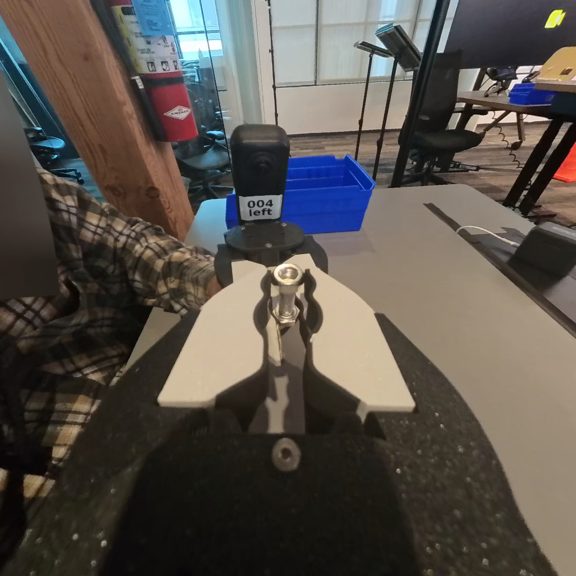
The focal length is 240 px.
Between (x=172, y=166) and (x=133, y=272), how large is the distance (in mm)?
517

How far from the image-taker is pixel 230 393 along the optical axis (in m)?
0.065

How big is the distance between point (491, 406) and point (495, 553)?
0.296 metres

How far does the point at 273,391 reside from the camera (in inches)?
10.85

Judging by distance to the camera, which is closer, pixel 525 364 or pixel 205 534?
pixel 205 534

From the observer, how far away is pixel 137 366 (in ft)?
0.234

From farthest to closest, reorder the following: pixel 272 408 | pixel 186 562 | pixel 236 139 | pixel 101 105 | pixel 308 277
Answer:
1. pixel 101 105
2. pixel 272 408
3. pixel 236 139
4. pixel 308 277
5. pixel 186 562

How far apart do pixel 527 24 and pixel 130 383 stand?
4910 millimetres

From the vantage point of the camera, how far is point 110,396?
0.207 feet

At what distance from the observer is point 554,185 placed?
8.201 feet

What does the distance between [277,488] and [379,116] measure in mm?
5449

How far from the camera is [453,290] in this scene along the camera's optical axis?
1.259ft

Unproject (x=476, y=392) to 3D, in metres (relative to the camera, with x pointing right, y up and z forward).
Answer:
(0.208, -0.115, 0.266)

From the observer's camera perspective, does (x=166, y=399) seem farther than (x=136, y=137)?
No

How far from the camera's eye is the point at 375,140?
4082mm

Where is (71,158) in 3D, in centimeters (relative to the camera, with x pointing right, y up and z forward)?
(-271.1, 162.5, 302.6)

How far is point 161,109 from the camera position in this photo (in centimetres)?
58.3

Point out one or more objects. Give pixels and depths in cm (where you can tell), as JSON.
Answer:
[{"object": "white cable", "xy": [490, 232]}, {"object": "blue bin", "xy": [327, 199], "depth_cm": 46.7}, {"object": "nut", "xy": [288, 317], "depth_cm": 15.3}]
